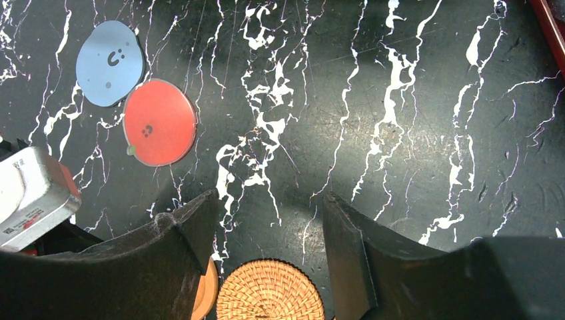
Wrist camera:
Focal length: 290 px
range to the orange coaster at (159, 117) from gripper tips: 19.4 centimeters
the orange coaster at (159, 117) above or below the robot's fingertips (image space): Above
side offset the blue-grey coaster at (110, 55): Left 17.1 centimeters
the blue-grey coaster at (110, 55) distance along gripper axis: 20.1 centimeters
